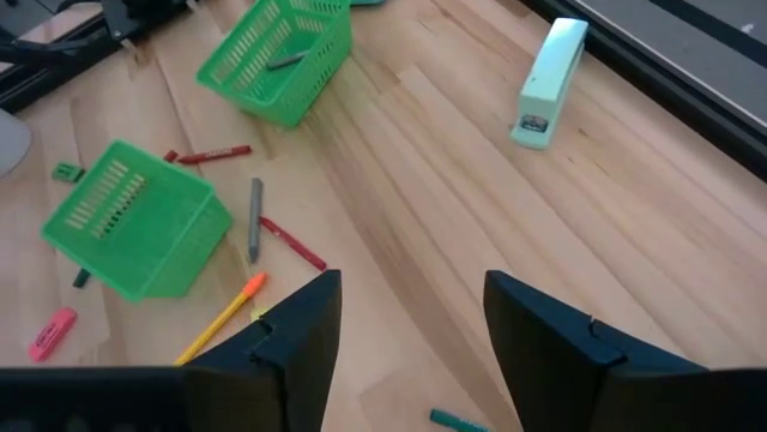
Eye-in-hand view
The side of the gripper that the stapler-like block near (547, 79) is on is the right.
Judging by the wrist camera, the tool tip reaches alignment with the stapler-like block near (547, 79) by moving up.
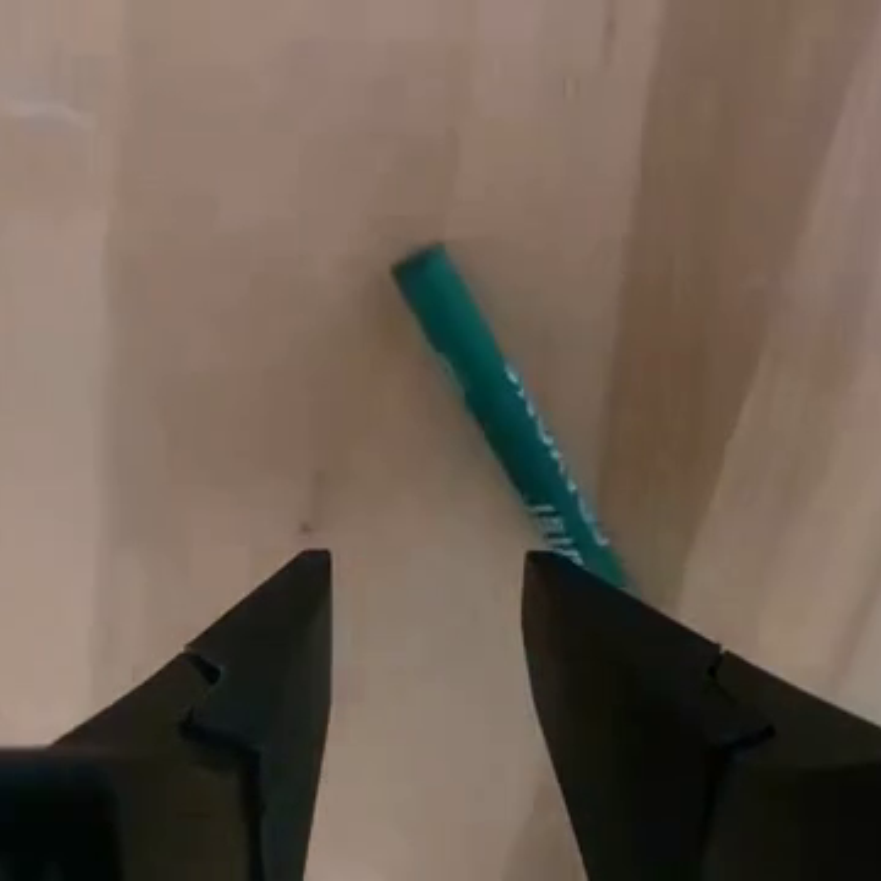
The side of the gripper that the teal-green crayon near (510, 422) is on is the right.
Judging by the wrist camera, the tool tip reaches alignment with the teal-green crayon near (510, 422) by moving up.
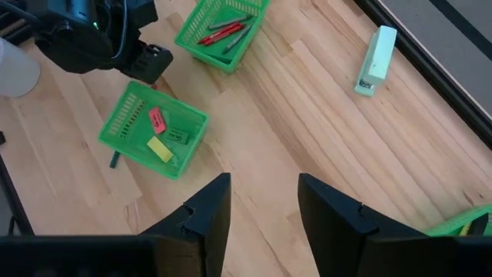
The side of the gripper that the yellow eraser near (160, 150) is on is the left.
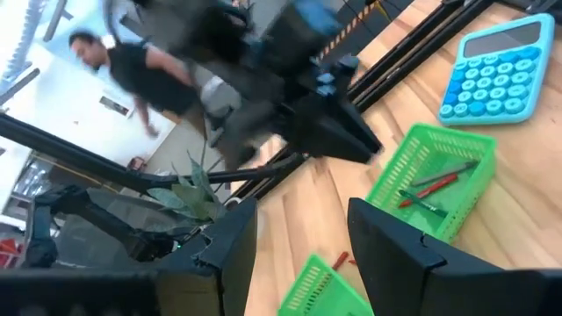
The side of the gripper that the blue calculator near (493, 69) is on is the right.
